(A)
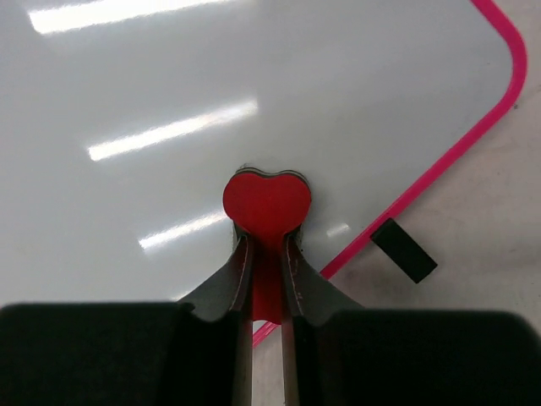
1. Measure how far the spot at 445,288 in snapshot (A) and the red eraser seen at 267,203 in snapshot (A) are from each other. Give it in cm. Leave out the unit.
9.8
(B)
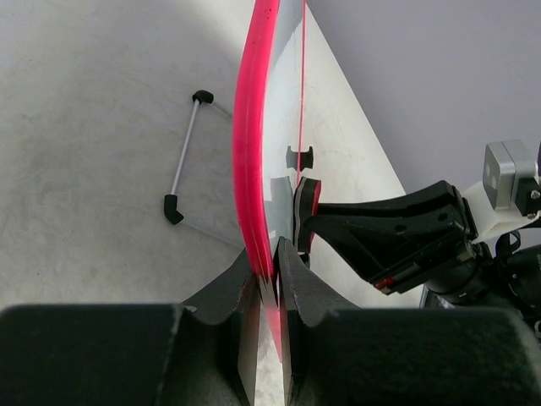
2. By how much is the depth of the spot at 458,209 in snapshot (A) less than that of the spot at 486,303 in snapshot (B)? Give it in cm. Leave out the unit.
13.0
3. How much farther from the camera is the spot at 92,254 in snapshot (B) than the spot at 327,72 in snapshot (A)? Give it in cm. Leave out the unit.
7.5
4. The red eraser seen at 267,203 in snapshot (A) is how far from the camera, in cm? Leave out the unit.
14.1
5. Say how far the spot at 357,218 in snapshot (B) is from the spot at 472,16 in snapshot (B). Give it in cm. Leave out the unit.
54.9
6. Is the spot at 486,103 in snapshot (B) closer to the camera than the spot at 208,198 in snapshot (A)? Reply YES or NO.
NO
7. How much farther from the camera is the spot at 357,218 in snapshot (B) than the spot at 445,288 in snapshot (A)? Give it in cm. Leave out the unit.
13.7
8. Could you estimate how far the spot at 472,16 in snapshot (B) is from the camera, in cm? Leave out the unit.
59.8
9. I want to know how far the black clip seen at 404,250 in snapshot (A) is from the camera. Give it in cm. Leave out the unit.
14.1
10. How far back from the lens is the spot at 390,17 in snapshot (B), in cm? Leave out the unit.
65.5
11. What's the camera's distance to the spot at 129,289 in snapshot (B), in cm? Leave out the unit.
23.8
